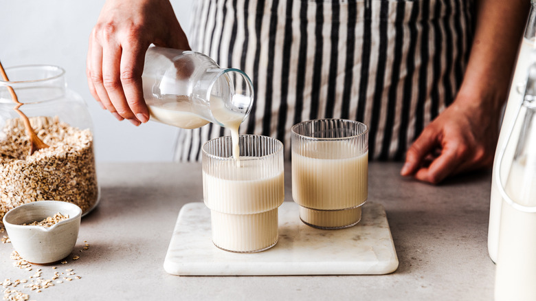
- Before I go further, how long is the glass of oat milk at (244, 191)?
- about 10cm
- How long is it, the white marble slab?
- about 21cm
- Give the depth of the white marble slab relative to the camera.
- about 77cm
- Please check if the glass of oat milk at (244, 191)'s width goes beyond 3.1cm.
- yes
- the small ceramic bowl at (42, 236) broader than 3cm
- yes
